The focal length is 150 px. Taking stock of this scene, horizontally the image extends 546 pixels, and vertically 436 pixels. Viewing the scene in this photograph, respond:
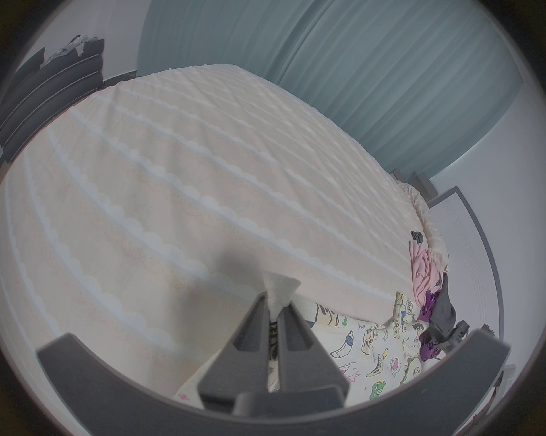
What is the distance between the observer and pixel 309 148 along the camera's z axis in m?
0.38

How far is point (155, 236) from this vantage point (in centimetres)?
13.0

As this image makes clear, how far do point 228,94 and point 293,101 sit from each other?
0.41 meters

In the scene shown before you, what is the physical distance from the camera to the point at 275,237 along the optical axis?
0.650 ft

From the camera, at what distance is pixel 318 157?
385mm

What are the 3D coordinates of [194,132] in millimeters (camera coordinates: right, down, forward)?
(-139, -155, 225)

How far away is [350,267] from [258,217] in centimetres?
18.9

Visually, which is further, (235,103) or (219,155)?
(235,103)

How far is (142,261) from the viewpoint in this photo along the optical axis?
0.372ft

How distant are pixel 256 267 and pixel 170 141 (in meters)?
0.23

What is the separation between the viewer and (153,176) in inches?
6.16

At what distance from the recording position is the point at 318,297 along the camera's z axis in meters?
0.18

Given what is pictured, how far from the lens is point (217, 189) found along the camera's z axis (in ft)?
0.63

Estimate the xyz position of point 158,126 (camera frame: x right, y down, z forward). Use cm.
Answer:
(-20.1, -16.3, 19.5)

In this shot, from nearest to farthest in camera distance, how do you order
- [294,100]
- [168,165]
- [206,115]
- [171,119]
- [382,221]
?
[168,165] → [171,119] → [206,115] → [382,221] → [294,100]

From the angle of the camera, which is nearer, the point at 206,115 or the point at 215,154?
the point at 215,154

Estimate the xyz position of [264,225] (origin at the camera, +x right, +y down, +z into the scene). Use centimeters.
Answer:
(-1.0, 1.0, 20.0)

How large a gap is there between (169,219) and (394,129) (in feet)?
5.02

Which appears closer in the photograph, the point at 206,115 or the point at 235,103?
the point at 206,115

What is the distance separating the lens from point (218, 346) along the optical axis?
0.11 metres

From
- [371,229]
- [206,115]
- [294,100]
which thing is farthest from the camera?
[294,100]

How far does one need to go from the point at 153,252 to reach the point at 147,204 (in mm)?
58

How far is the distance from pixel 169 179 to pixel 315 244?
22.9 cm
